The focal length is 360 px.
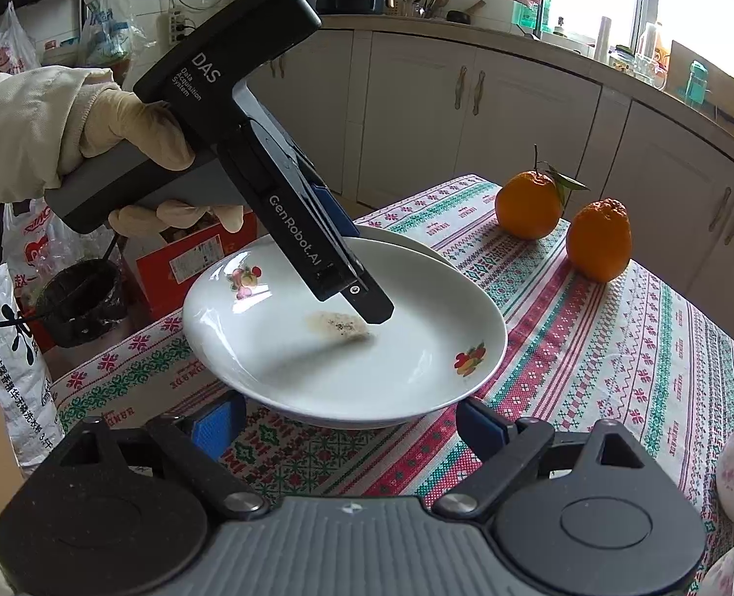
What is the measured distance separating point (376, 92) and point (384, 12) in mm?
353

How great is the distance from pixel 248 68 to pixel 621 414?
0.326 meters

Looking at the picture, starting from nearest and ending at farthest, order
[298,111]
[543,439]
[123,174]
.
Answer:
[543,439], [123,174], [298,111]

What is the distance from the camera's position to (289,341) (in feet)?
0.567

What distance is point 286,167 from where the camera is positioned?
15.1 cm

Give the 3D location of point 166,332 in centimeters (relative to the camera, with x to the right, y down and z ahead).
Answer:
(-14.5, 2.4, 23.5)

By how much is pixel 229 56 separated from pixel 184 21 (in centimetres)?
164.1

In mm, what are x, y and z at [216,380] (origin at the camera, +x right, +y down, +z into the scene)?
(-96, 52, 214)

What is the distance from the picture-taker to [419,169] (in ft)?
3.884

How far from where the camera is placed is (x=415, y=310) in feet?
0.657

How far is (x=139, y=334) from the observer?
23.3 cm

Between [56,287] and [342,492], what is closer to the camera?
[342,492]

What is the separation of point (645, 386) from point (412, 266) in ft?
0.808

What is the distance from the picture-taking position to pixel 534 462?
0.072 metres

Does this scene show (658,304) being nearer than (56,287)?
Yes

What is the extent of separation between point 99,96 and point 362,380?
21.0 cm

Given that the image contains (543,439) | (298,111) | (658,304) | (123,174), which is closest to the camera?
(543,439)

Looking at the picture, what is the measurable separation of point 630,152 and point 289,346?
3.313 feet

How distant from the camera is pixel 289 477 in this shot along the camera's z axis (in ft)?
0.573

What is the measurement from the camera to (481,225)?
413 millimetres

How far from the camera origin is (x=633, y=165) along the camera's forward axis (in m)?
0.734

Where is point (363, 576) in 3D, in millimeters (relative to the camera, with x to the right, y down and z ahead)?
(0, 38, 40)

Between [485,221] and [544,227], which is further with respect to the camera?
[485,221]
